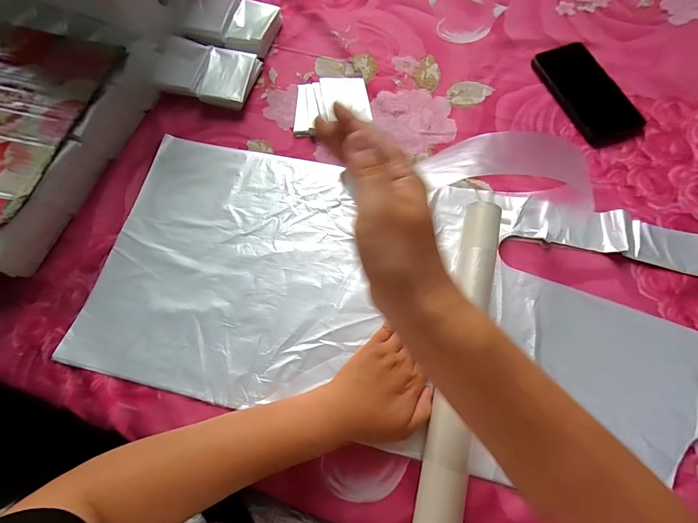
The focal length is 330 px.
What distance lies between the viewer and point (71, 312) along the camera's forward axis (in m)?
0.371

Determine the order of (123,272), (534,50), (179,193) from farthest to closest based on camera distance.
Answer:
(534,50) > (179,193) > (123,272)

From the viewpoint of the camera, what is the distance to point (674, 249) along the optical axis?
363 millimetres

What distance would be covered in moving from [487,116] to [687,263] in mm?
284

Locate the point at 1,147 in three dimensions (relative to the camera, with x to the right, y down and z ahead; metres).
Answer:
(-0.392, -0.128, 0.368)

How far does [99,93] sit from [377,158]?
0.415m

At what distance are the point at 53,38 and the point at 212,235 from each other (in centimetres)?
36.7

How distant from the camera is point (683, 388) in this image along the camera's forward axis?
31.5cm

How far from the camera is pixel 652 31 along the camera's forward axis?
47.6 cm

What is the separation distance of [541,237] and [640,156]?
180 mm

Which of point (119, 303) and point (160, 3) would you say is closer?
point (119, 303)

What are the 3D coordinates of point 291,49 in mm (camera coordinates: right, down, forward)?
(-88, -327, 503)

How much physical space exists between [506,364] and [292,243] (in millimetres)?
278

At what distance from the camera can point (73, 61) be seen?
454 millimetres

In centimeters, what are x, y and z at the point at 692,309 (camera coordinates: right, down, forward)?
(36.1, 5.1, 34.3)

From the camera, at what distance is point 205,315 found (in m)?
0.366

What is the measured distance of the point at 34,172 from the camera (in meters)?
0.367

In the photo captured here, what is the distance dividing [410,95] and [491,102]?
0.369 ft

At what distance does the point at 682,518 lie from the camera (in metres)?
0.159

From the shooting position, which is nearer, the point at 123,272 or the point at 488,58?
the point at 123,272

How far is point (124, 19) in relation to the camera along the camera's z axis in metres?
0.431

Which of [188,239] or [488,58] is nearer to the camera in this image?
[188,239]

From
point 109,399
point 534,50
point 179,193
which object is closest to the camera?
point 109,399
